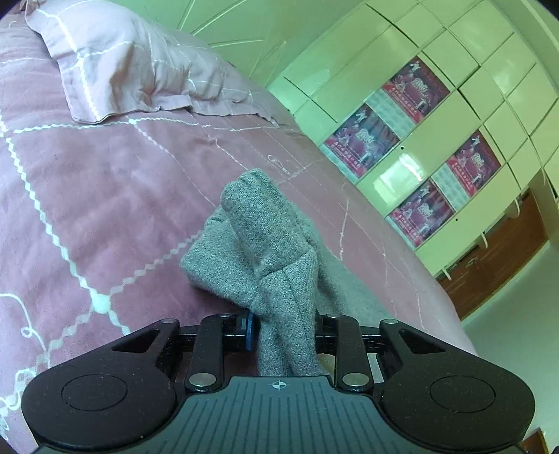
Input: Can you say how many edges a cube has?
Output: A cube has twelve edges.
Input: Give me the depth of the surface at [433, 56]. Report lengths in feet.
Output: 4.4 feet.
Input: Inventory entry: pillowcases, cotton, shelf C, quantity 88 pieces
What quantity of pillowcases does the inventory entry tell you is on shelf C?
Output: 88 pieces
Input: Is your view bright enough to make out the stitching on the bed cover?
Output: Yes, the light is good enough for the pale stitching to show clearly.
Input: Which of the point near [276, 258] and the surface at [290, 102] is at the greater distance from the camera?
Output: The surface at [290, 102].
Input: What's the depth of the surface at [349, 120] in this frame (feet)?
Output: 5.6 feet.
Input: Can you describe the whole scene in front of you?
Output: You are looking across a bed with a pinkish-purple stitched cover and a rumpled pillow at one end. A greyish-green piece of cloth is gathered up at your black gripper. Behind the bed are pale greenish panels, some decorated with dark floral patterns.
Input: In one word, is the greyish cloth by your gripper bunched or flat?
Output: Bunched
